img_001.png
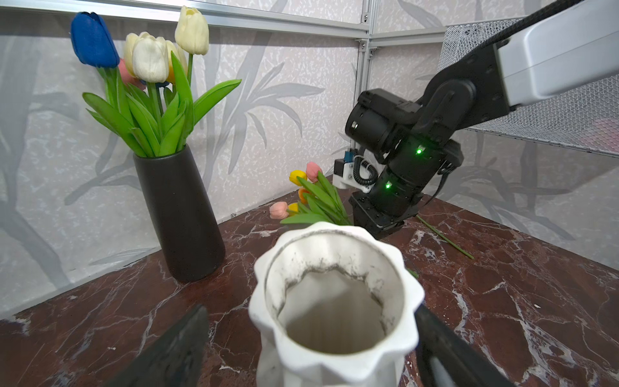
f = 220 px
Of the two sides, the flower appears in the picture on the left.
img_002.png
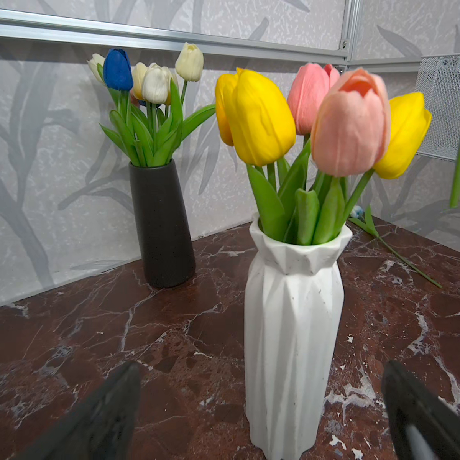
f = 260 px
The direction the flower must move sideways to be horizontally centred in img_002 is left.
